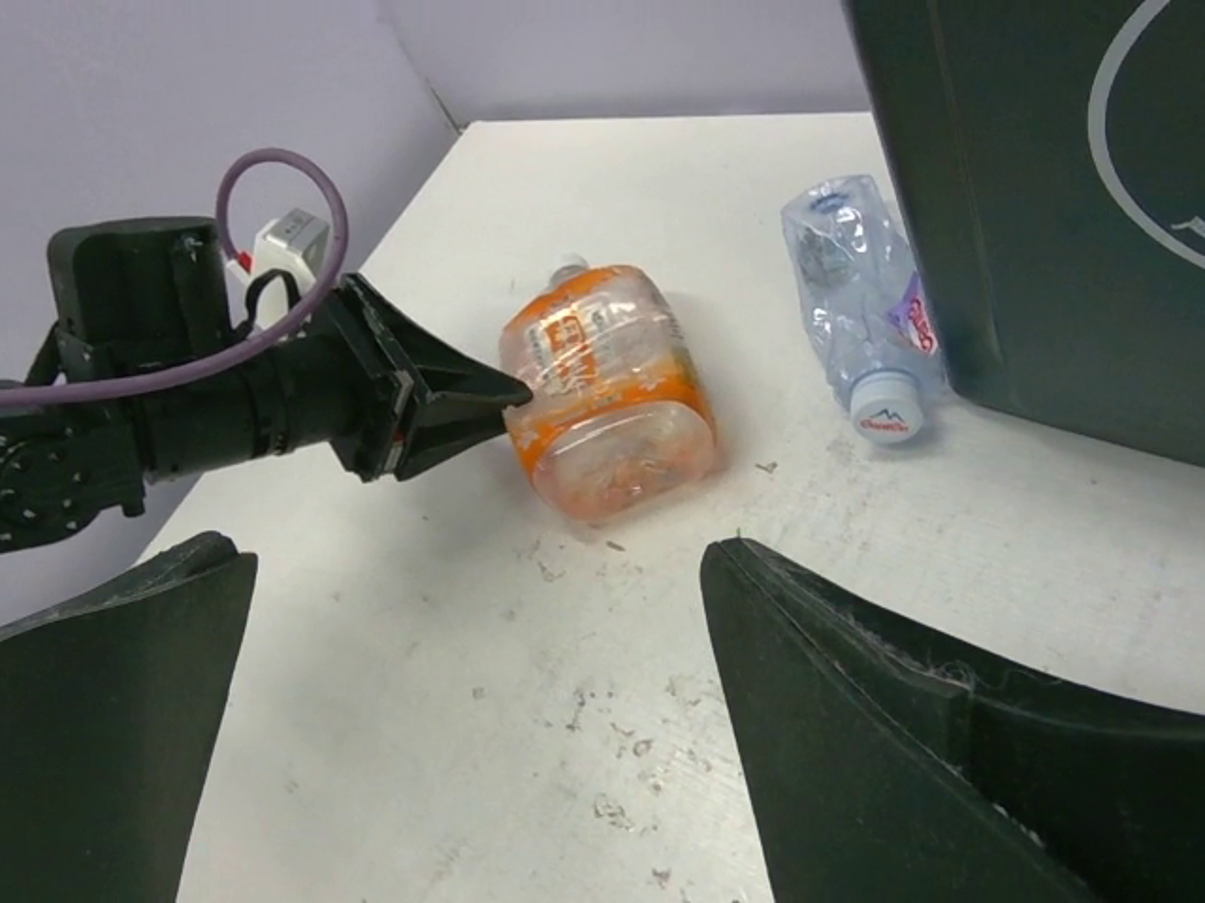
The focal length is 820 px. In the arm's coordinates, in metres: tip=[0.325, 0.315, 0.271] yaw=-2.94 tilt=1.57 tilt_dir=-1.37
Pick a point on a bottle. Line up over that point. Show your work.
Bottle: at (610, 433)
Spot straight below the gripper: (799, 864)
Error right in the picture ≈ -0.034 m
Error up in the picture ≈ 0.194 m
Picture right, in the arm's axes = (cos(yaw), sin(yaw)) = (cos(-2.94), sin(-2.94)) = (-0.980, -0.200)
Picture up, in the arm's axes = (-sin(yaw), cos(yaw)) = (0.200, -0.980)
Move = error right · picture right + error up · picture up = -0.034 · (-0.980, -0.200) + 0.194 · (0.200, -0.980) = (0.072, -0.183) m
Goal = tip + move = (0.325, 0.315) + (0.072, -0.183) = (0.397, 0.132) m
Distance to move = √(0.072² + (-0.183)²) = 0.197 m
Lined up already (within 0.02 m)? 0.197 ≥ 0.02, so no
